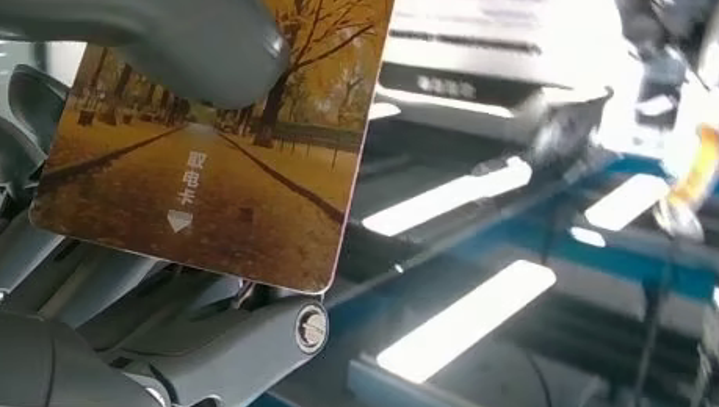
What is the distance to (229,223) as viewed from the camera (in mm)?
124

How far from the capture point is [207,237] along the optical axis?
0.124 meters

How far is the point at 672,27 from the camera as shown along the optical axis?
72.73 inches

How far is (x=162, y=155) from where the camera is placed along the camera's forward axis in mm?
125

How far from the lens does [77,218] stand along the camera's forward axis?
12.4 cm

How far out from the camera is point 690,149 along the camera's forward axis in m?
1.804

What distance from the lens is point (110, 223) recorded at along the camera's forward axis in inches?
4.87

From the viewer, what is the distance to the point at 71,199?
0.124m
